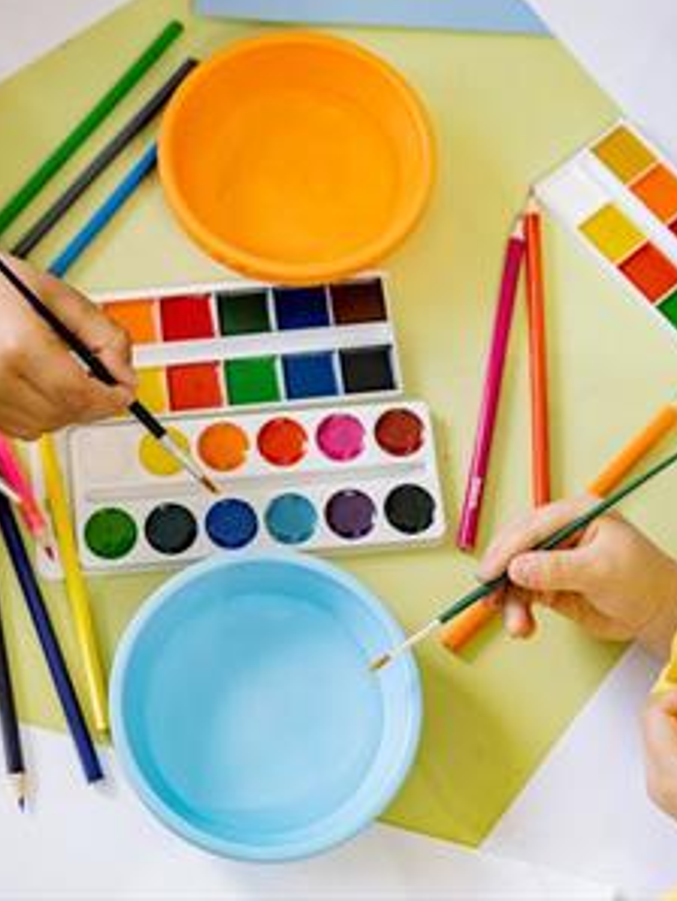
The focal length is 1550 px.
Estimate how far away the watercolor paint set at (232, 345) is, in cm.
84.8
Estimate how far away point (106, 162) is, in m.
0.88
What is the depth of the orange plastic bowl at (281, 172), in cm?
87.2
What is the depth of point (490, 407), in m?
0.84
